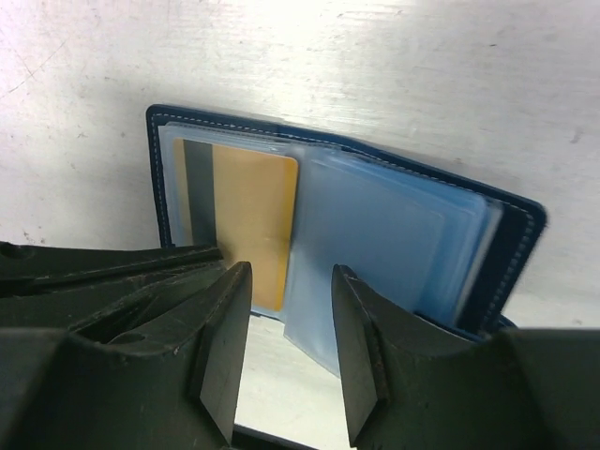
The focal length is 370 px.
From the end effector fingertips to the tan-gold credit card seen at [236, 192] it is four centimetres.
